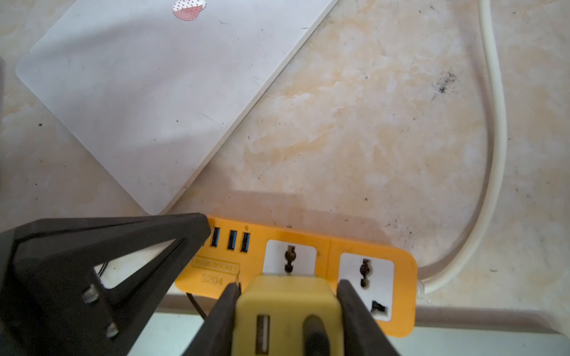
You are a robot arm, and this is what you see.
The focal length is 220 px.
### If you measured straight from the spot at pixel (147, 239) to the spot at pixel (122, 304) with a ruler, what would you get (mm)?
36 millimetres

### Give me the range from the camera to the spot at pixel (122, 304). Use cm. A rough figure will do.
12 centimetres

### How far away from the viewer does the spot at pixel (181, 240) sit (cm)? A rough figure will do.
14 centimetres

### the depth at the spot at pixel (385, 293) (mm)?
138 millimetres

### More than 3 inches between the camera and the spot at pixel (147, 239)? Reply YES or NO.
YES

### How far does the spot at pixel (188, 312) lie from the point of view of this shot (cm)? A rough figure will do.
17 centimetres

